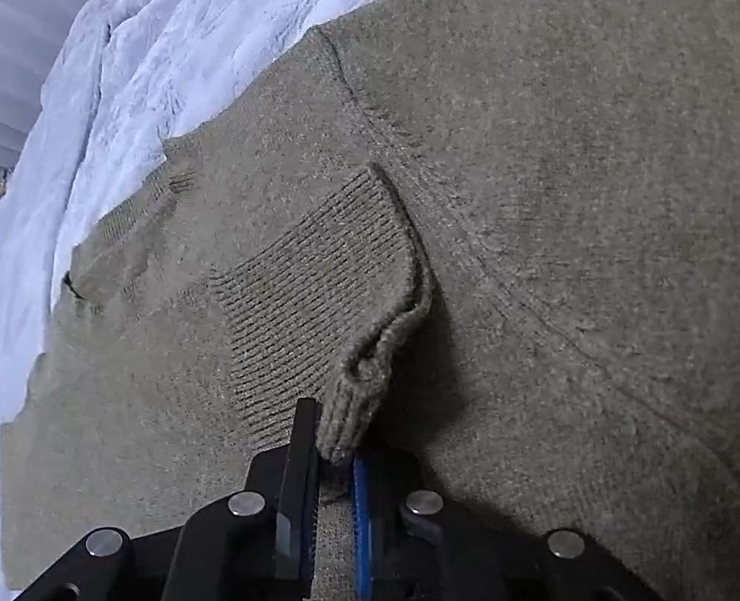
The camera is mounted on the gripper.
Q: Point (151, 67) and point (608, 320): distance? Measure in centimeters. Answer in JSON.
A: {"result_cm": 32.6}
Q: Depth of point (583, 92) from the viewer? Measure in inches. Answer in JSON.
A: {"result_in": 3.5}
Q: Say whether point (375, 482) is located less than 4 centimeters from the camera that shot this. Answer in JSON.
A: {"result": false}
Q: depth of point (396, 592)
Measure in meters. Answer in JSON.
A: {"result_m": 0.062}
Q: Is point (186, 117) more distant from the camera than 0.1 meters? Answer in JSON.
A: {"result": true}
